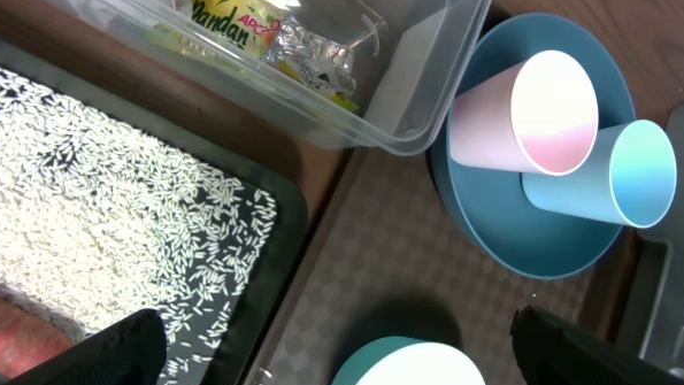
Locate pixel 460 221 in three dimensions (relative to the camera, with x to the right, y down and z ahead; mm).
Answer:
(84, 21, 266)

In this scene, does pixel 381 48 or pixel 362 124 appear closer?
pixel 362 124

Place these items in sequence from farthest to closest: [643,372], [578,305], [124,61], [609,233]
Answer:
[578,305]
[609,233]
[124,61]
[643,372]

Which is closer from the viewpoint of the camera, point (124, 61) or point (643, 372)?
point (643, 372)

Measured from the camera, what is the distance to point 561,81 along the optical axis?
24.8 centimetres

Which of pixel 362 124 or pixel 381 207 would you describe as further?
pixel 381 207

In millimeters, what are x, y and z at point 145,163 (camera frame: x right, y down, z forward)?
(-119, -17, 224)

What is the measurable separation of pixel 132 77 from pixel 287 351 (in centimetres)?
20.4

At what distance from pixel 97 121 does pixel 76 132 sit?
0.042ft

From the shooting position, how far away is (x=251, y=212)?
0.25m

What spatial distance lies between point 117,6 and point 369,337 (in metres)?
0.25

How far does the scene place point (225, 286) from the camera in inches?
9.53

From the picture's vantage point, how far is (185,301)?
0.762ft

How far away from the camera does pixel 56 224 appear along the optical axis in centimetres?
20.6

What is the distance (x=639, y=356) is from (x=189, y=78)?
17.82 inches

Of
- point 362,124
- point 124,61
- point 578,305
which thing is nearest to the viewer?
point 362,124

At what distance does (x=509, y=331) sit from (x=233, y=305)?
0.793 feet

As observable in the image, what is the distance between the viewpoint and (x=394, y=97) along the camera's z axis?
24.5 cm

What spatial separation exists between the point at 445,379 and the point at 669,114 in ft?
1.34

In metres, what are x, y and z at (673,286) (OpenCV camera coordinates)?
(0.312, 0.089, 0.352)

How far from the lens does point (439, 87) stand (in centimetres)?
19.6

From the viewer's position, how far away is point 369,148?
28.0 cm

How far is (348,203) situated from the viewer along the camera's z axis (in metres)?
0.27
